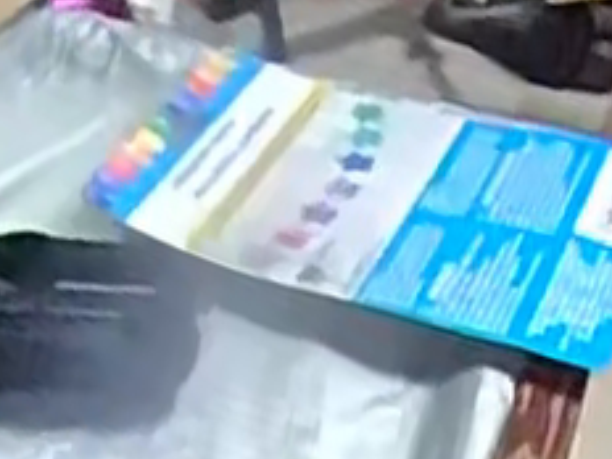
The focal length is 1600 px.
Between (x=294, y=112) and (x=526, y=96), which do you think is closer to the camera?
(x=294, y=112)

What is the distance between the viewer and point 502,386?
0.48 m

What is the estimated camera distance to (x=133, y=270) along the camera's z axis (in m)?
0.51

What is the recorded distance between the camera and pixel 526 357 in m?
0.49

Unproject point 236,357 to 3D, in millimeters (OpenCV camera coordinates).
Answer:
(-22, 40, 504)

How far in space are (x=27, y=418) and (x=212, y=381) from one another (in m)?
0.06

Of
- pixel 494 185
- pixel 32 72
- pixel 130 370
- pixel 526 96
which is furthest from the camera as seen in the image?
pixel 526 96

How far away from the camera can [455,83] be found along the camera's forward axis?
75.29 inches

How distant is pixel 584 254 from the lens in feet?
1.69

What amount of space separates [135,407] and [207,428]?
0.02 metres

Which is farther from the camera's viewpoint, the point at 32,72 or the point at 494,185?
the point at 32,72

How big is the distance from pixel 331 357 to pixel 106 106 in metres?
0.14

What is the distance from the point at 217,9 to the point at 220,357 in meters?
1.31

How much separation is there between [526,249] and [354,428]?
0.09 meters

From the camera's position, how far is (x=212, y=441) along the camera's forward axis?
1.569 feet

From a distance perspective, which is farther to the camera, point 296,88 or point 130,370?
point 296,88

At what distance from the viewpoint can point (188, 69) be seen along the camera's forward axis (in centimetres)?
60.2

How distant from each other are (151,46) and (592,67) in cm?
130.9

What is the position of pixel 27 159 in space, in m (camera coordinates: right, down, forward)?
(-0.095, -0.024, 0.558)

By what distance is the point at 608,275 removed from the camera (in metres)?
0.51

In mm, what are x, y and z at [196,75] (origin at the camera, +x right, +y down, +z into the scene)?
(-40, -57, 597)

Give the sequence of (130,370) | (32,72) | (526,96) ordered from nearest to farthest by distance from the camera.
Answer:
(130,370), (32,72), (526,96)

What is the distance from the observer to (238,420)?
484 mm
